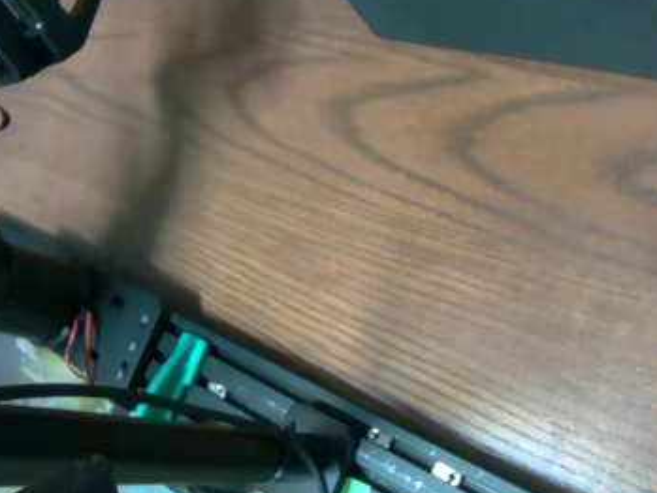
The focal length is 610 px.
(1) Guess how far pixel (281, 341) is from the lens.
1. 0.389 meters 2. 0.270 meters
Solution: 1
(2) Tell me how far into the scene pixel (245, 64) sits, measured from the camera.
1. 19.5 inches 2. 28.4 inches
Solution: 1
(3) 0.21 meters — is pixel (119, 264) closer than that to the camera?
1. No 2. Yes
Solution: 1
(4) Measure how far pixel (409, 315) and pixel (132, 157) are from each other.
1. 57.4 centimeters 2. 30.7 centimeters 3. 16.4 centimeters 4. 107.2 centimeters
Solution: 2
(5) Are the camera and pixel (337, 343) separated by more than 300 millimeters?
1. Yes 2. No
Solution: 1
